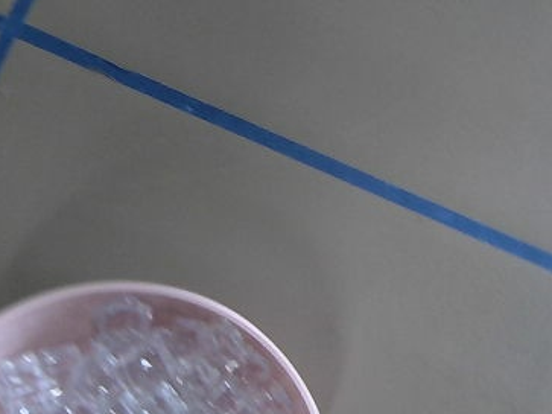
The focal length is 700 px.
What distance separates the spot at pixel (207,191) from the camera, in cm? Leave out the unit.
42.5

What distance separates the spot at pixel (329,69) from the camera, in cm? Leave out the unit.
41.8

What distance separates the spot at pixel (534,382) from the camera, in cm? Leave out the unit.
42.8

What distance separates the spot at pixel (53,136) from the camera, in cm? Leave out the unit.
42.6

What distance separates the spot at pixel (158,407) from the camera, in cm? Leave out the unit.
39.3

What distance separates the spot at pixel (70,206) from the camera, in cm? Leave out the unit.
42.8

